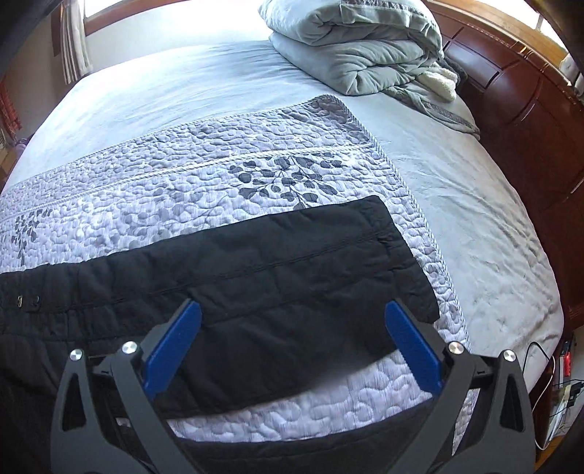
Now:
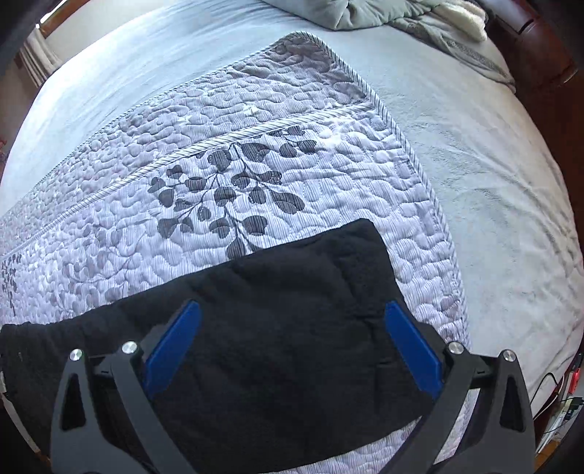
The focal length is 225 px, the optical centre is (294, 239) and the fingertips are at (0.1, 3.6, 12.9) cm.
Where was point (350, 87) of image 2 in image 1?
[359, 134]
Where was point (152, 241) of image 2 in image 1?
[234, 199]
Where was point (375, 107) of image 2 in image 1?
[374, 146]
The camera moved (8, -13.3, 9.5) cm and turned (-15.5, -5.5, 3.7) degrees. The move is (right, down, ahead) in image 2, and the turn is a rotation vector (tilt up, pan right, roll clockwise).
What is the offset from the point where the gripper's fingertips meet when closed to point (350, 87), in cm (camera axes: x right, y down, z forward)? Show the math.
Match in image 1: (359, 134)
Lens distortion: too large to triangulate
Depth by eye: about 22.6 cm
Right of the camera: about 6.9 cm
Down from the camera: about -18.9 cm
Offset = (right, down, depth) - fingertips = (6.9, -18.9, 22.6) - (0.1, 3.6, 12.9) = (6.8, -22.5, 9.7) cm
If I closed now, would that point be between the fingertips? no
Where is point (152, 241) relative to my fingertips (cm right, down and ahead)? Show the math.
Match in image 1: (234, 199)
Lens distortion: large, but it has little effect on this depth
With the camera's turn undone = (234, 199) rotated by (15.5, 5.5, -3.7) degrees = (248, 137)
Shift in y = 137 - 241 = -104 px
Pixels from centre = 137 - 239 = -102 px
Depth = (focal length * move down - pixels from centre * move ahead) / shift = (225 * (-13.3) - (-102) * 9.5) / (-104) = (-2992.5 - (-969)) / (-104) = -2023.5 / (-104) = 19.5 cm
Right of the camera: about -14.4 cm
Down from the camera: about 0.1 cm
Offset = (right, down, depth) - fingertips = (-14.4, 0.1, 19.5) - (0.1, 3.6, 12.9) = (-14.5, -3.5, 6.6) cm
If I closed now, would that point be between the fingertips? no
